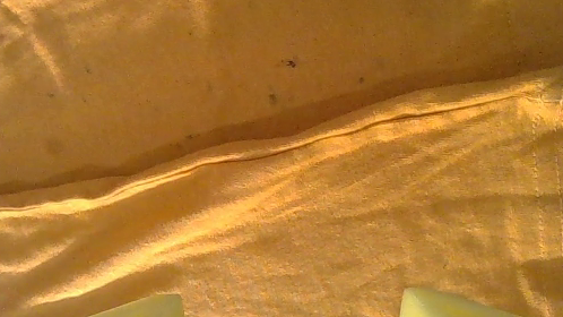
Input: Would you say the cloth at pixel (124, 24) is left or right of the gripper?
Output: left
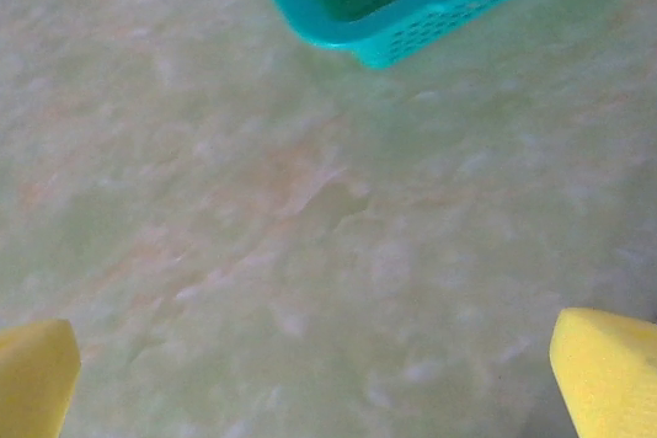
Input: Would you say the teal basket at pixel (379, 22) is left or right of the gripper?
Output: right
